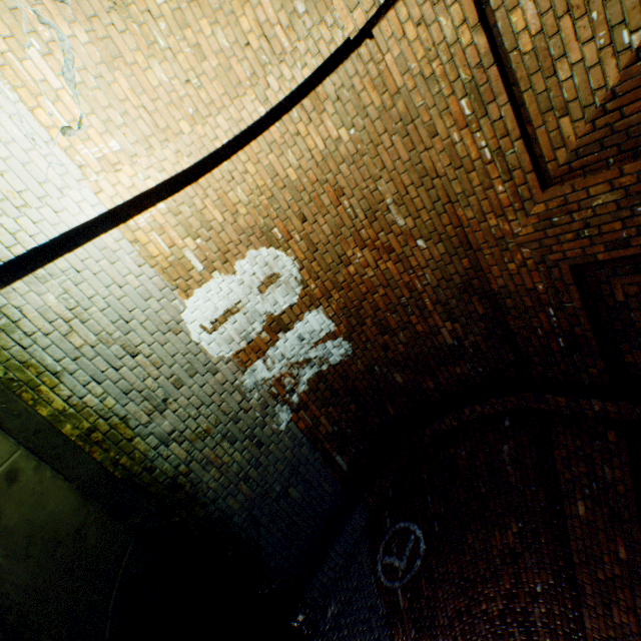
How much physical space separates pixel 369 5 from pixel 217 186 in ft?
7.25

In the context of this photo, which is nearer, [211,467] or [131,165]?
[131,165]

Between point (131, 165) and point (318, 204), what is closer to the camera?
point (131, 165)

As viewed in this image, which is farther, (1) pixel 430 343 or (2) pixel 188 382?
(1) pixel 430 343

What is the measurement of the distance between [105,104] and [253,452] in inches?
160

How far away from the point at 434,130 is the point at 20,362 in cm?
437

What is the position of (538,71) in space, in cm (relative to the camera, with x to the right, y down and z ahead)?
(170, -195, 251)

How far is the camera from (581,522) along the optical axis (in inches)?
177

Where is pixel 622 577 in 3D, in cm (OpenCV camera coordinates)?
(401, 341, 426)

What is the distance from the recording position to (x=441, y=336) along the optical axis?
465cm

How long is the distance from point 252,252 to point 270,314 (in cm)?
81

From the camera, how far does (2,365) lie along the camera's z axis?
8.94 ft

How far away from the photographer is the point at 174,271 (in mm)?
3551

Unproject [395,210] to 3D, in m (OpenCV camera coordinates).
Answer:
(0.91, -1.34, 3.92)

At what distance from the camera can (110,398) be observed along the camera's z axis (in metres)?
3.15

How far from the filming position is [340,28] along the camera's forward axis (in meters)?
2.97

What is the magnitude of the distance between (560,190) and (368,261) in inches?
82.7

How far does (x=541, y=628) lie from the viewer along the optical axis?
5258 millimetres

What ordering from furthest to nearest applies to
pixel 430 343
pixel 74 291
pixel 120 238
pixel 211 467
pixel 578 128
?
pixel 430 343 → pixel 211 467 → pixel 120 238 → pixel 74 291 → pixel 578 128

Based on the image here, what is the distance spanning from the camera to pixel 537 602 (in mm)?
5219

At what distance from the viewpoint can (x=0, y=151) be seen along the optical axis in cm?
277

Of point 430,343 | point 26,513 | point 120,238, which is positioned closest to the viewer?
point 26,513

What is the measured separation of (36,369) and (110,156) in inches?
85.1
